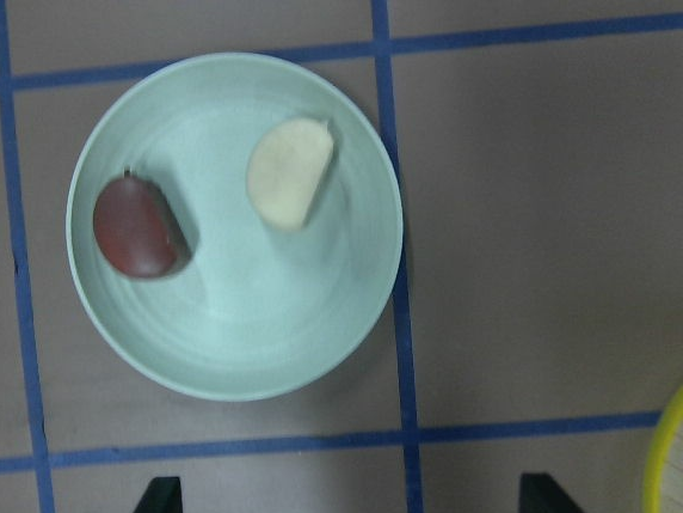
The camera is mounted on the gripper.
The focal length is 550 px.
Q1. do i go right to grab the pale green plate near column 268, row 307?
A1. No

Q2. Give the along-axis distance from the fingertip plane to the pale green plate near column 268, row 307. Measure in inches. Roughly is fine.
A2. 8 inches

